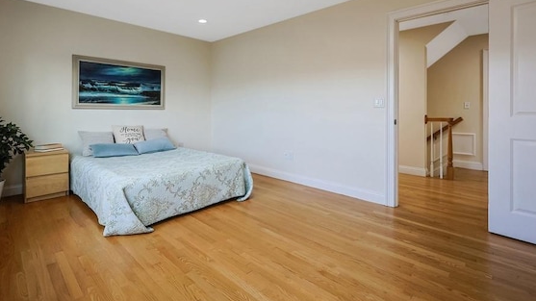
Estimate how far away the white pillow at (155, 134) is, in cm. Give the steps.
Endpoints: (143, 134), (167, 133)
Actual size ≈ 39.3 cm
Apparent size = √((167 - 143)² + (134 - 133)²) = 24 px
Focal length ≈ 260 px
Depth = focal length · actual size / apparent size = 260 · 39.3 / 24 = 425.8 cm
